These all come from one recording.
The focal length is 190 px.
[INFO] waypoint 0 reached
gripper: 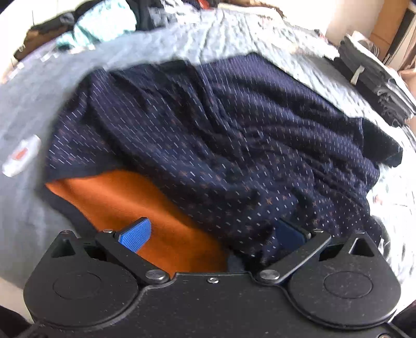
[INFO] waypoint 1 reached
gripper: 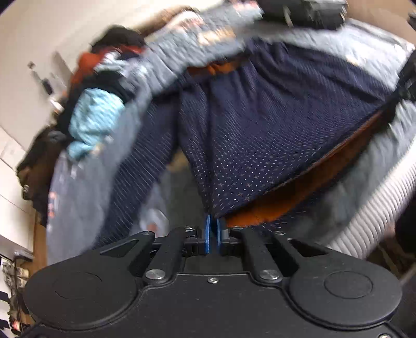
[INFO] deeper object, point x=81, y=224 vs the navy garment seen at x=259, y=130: point x=81, y=224
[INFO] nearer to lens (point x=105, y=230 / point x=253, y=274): point x=253, y=274
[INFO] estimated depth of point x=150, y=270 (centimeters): 6
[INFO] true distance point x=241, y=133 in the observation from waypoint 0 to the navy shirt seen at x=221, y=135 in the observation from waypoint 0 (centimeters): 3
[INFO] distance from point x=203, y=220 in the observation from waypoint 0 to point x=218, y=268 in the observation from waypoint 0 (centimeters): 4
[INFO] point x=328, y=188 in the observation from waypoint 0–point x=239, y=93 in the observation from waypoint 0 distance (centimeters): 19
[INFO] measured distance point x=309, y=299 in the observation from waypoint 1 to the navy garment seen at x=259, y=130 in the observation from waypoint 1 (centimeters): 31
